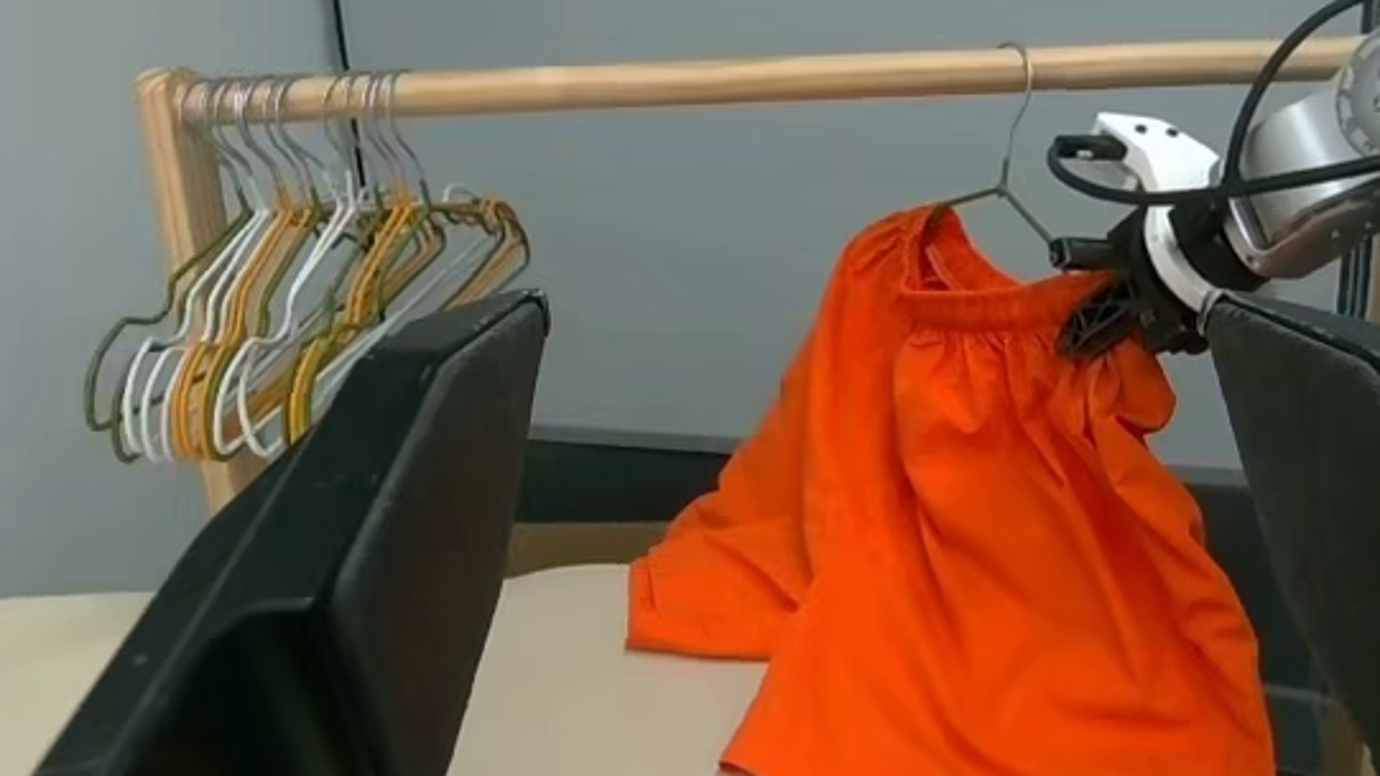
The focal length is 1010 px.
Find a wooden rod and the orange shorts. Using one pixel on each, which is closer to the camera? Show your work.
Wooden rod: at (733, 80), depth ≈ 62.5 cm
Orange shorts: at (985, 529), depth ≈ 55.9 cm
Depths: 55.9 < 62.5
Closer: orange shorts
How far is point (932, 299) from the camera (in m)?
0.616
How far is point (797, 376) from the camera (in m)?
0.705
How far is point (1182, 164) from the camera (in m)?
0.458
